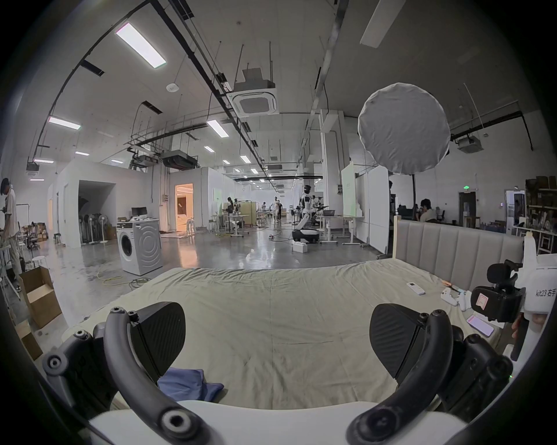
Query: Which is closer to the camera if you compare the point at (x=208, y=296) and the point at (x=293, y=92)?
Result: the point at (x=208, y=296)
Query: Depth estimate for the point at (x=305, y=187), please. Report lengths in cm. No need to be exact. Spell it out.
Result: four hundred thirty-nine centimetres
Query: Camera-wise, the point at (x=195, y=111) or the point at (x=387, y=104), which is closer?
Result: the point at (x=387, y=104)
